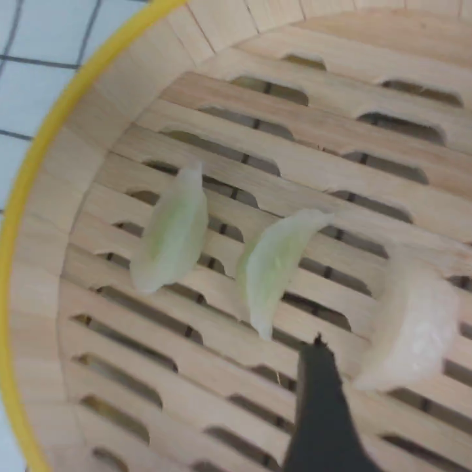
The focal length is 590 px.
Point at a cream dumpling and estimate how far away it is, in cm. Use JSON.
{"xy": [413, 328], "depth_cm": 20.0}
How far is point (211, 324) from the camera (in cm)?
22.9
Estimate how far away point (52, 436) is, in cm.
20.8
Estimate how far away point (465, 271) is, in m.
0.203
